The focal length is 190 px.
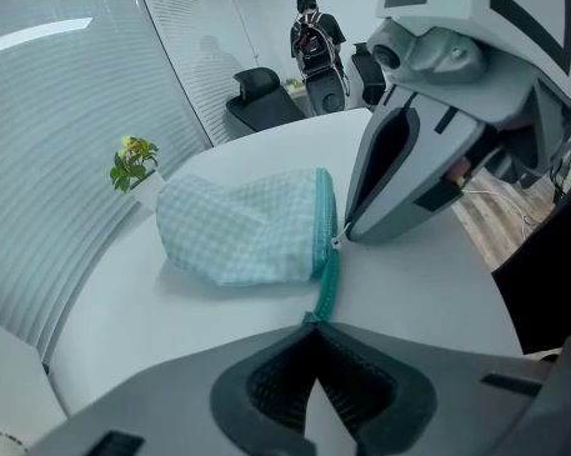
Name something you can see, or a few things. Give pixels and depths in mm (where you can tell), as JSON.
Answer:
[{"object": "person", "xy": [312, 33]}, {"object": "pouch", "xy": [243, 228], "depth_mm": 176}]

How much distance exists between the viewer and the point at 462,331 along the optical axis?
7.0 cm

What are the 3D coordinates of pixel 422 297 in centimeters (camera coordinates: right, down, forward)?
(8.5, 4.5, 9.5)

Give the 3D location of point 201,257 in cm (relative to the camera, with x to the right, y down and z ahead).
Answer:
(-7.3, 2.6, 15.9)

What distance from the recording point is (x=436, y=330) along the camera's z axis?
7.9cm

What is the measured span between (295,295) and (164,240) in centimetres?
12.8

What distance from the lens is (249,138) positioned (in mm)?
532

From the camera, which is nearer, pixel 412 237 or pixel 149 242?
pixel 412 237

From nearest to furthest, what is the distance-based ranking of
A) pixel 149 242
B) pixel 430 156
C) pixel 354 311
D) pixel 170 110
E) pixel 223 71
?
pixel 430 156
pixel 354 311
pixel 149 242
pixel 170 110
pixel 223 71

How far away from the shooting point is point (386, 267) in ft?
0.391

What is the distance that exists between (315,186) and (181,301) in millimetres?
172

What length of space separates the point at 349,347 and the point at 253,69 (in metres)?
1.310

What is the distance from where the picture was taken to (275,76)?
1.003 m

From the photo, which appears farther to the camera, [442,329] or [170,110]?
[170,110]

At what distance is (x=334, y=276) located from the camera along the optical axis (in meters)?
0.123

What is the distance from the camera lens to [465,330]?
70mm

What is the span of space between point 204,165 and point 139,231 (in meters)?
0.237

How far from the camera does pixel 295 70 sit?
6.953 feet
